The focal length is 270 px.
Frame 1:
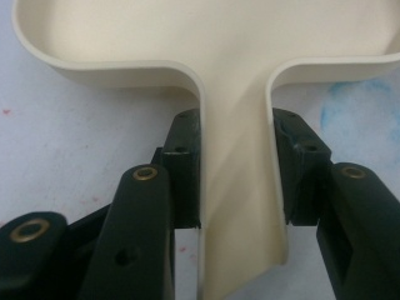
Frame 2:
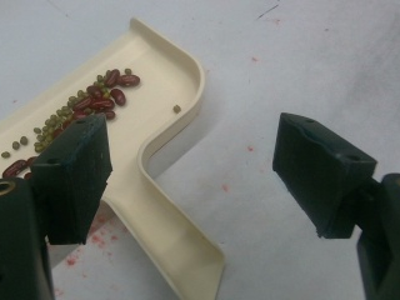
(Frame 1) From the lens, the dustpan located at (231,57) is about 11 centimetres away.
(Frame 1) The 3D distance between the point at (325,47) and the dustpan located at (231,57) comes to 4 centimetres.
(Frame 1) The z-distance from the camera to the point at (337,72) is 10 centimetres.
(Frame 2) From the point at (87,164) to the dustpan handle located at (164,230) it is 8 centimetres.
